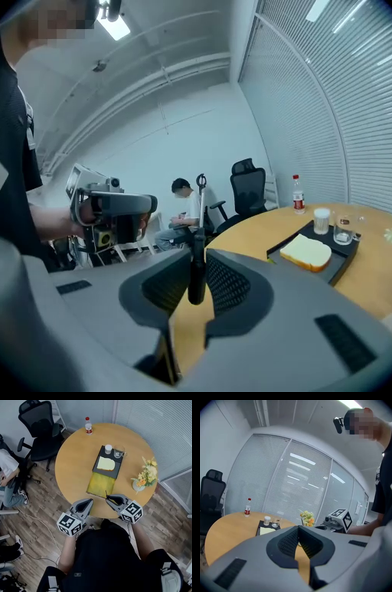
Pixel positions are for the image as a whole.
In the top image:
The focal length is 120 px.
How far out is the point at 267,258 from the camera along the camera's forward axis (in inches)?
12.33

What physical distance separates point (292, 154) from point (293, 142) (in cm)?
12.8

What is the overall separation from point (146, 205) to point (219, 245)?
0.520 meters

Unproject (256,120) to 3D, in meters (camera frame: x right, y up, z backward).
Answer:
(0.854, 1.091, -1.340)

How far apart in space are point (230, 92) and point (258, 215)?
2.059 m

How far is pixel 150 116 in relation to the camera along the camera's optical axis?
1.805 metres

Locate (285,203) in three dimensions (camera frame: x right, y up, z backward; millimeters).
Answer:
(1211, -107, -1324)

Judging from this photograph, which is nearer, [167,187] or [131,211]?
[131,211]

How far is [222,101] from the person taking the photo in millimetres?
1555

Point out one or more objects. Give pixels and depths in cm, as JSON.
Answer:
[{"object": "screwdriver", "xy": [196, 271], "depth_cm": 10.1}]

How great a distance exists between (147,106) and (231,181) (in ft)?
6.869

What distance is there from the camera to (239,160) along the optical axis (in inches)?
65.34

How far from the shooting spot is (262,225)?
0.599 m

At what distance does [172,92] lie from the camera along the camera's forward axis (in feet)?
5.470

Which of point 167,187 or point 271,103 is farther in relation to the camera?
point 167,187

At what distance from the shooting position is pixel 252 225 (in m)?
0.633

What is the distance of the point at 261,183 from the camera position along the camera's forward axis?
1197 mm
